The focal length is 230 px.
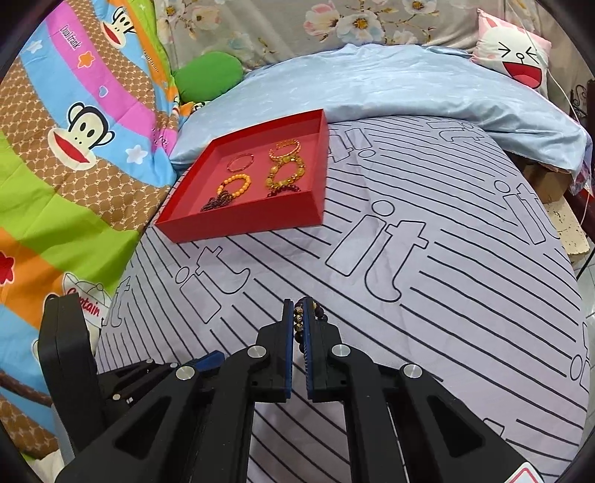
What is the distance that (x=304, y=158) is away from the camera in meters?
0.35

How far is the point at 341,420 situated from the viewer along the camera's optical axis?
0.456 feet

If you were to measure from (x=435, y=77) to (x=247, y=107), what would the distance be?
527mm

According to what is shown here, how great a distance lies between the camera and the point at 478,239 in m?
0.18

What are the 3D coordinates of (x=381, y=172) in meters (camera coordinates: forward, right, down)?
(0.279, 0.110, -0.103)

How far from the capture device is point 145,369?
0.14m

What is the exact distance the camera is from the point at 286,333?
0.291 feet

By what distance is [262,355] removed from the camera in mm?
74

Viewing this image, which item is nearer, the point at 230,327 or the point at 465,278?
the point at 465,278

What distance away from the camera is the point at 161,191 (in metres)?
0.45

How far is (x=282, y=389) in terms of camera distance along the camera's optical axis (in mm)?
63

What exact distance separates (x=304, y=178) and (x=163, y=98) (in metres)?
0.77

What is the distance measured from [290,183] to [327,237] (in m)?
0.12

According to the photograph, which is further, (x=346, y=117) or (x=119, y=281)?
(x=346, y=117)

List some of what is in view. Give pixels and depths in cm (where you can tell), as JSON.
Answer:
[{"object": "red tray", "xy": [238, 219], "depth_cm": 26.4}, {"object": "black bracelet", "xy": [298, 320]}]

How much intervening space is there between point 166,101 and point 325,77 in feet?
1.97

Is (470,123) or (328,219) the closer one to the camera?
(328,219)

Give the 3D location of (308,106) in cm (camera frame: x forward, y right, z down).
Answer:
(41.1, 2.0, -29.6)
